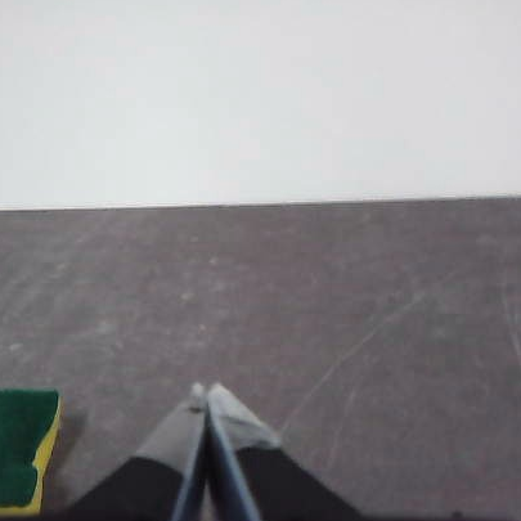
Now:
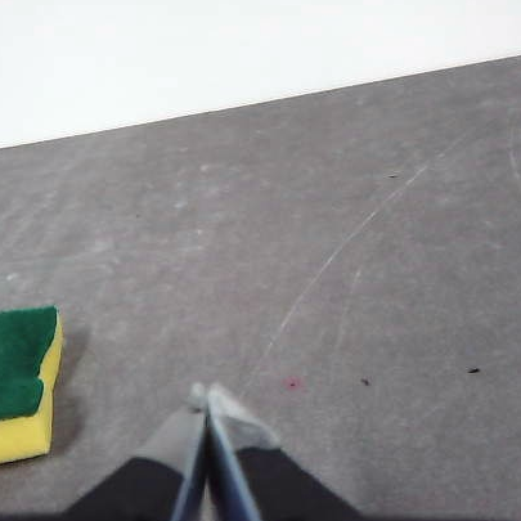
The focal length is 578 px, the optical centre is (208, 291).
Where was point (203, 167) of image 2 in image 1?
[212, 261]
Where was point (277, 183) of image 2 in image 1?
[281, 288]
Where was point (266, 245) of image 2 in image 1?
[266, 351]
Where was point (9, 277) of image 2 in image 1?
[12, 347]
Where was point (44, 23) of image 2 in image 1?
[79, 105]
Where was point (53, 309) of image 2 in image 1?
[55, 393]
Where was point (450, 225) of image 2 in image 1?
[443, 359]
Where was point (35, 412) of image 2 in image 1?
[28, 503]
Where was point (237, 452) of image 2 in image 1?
on the gripper
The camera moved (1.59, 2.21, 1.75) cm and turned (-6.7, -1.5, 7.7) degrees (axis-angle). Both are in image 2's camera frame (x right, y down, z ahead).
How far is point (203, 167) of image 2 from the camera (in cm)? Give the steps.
Same point in image 1: (212, 261)
Lens distortion: small
Corrected for the turn = (212, 261) rotated by (6.7, 1.5, -7.7) degrees = (219, 191)
Shift in y = 191 - 167 = 24 px
Pixels from centre = 191 - 291 = -100 px
Depth = (focal length · move down - pixels from centre · move ahead) / shift = (578 · 2.21 - (-100) · 1.75) / 24 = (1277.38 - (-175)) / 24 = 1452.38 / 24 = 60.5 cm
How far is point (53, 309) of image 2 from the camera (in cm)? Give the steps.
Same point in image 1: (55, 393)
Lens distortion: small
Corrected for the turn = (55, 393) rotated by (6.7, 1.5, -7.7) degrees = (83, 342)
Shift in y = 342 - 309 = 33 px
Pixels from centre = 342 - 291 = 51 px
Depth = (focal length · move down - pixels from centre · move ahead) / shift = (578 · 2.21 - 51 · 1.75) / 33 = (1277.38 - 89.25) / 33 = 1188.13 / 33 = 36.0 cm
